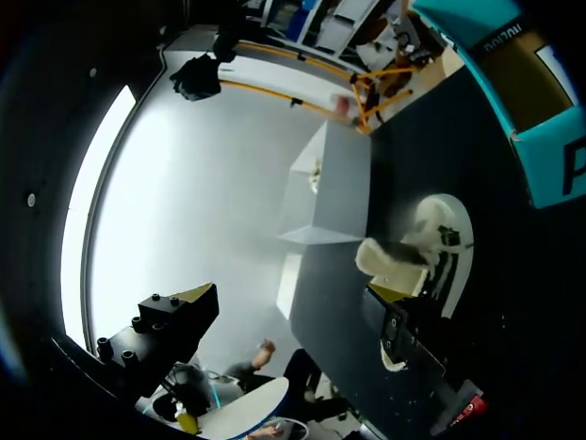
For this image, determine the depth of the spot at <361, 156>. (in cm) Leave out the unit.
48.0
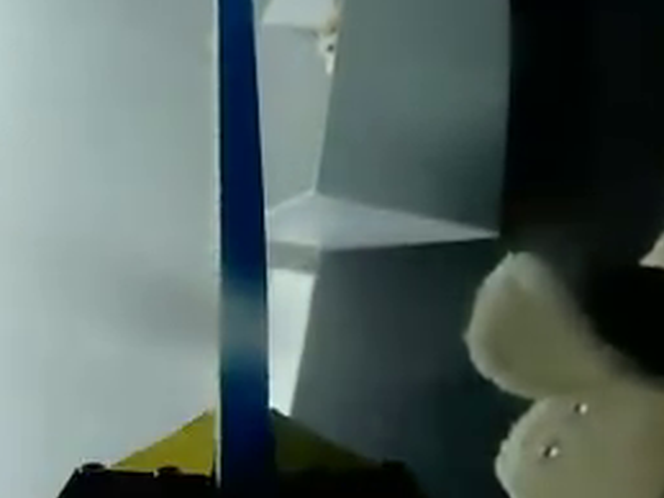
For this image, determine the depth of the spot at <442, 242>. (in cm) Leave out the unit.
44.8
